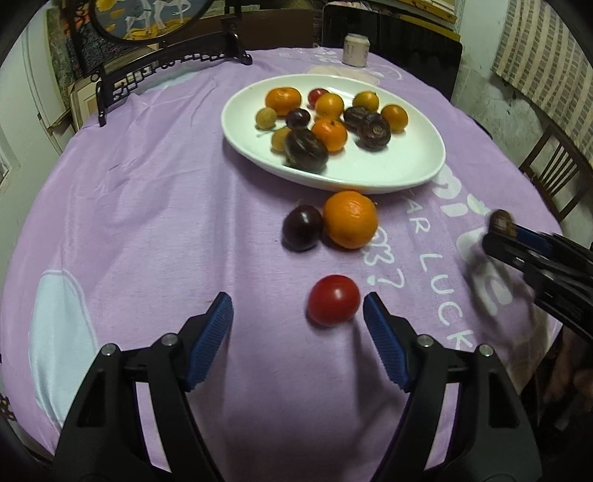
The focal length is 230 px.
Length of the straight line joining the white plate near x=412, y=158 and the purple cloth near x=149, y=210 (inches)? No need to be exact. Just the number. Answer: 11
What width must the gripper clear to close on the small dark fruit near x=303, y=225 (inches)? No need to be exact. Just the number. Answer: 1
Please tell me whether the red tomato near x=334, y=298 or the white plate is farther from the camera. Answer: white plate
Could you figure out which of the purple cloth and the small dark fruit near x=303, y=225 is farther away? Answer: purple cloth
